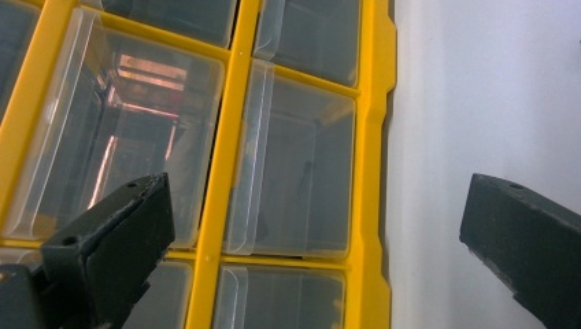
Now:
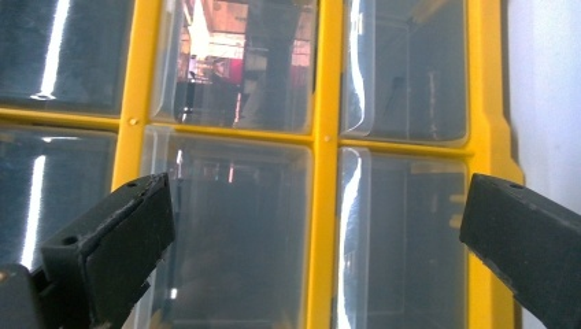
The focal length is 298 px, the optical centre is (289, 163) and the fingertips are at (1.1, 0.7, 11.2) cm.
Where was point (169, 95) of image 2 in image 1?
[30, 212]
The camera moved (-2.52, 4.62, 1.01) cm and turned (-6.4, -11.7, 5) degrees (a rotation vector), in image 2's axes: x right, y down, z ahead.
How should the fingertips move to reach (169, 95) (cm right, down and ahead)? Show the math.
Match in image 1: (30, 212)
Lens distortion: small
Corrected for the turn = (30, 212) rotated by (6.4, 11.7, -5) degrees = (127, 191)
Shift in y = 191 - 95 = 96 px
Pixels from centre = 191 - 163 = 28 px
Depth = (focal length · move down - pixels from centre · move ahead) / shift = (298 · 4.62 - 28 · 1.01) / 96 = (1376.76 - 28.28) / 96 = 1348.48 / 96 = 14.0 cm
Right of the camera = (x - centre x) · depth / focal length = (169 - 289) · 14.0 / 298 = -5.6 cm
Down from the camera = (y - centre y) · depth / focal length = (95 - 163) · 14.0 / 298 = -3.2 cm
Offset = (right, down, depth) - fingertips = (-5.6, -3.2, 14.0) - (1.1, 0.7, 11.2) = (-6.7, -3.9, 2.8) cm
Between the fingers? no
